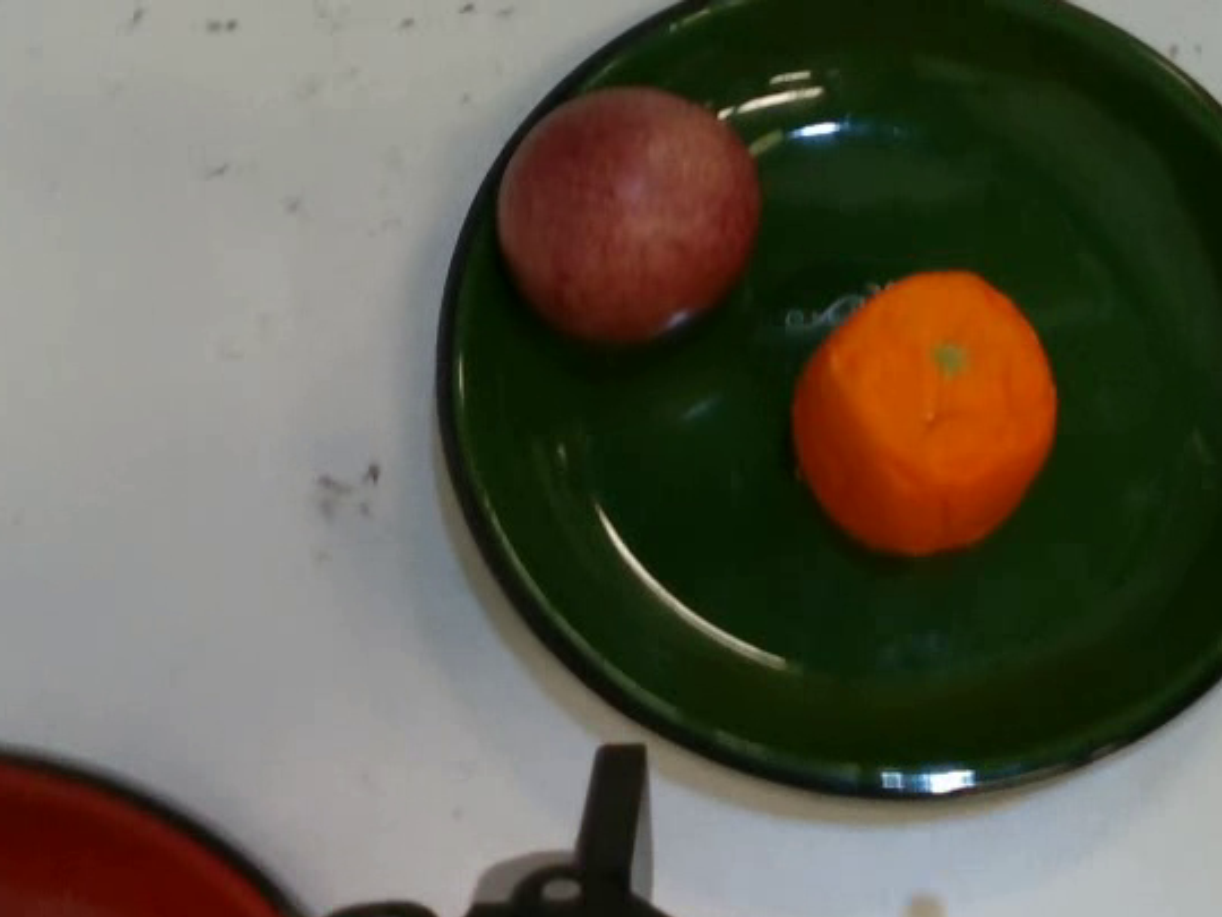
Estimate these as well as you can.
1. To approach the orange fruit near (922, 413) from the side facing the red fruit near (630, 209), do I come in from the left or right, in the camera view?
left
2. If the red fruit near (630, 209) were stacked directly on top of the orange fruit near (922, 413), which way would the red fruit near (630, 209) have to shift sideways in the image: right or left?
right
